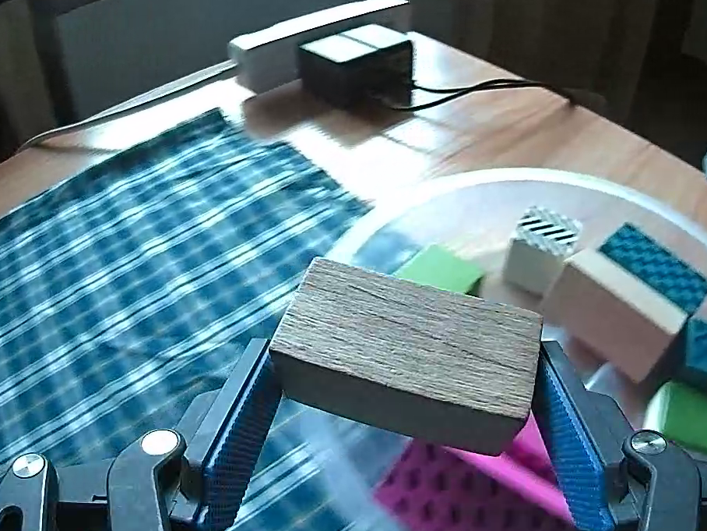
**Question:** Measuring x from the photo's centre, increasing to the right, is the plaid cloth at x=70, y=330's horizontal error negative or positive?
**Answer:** Negative.

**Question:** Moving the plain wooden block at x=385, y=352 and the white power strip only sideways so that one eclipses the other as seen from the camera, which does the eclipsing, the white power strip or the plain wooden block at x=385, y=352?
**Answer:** The plain wooden block.

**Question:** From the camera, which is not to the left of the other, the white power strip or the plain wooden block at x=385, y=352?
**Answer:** The plain wooden block.

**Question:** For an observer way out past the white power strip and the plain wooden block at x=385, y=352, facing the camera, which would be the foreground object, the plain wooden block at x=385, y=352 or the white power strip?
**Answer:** The white power strip.

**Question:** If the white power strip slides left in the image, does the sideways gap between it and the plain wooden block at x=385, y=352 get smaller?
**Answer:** No.

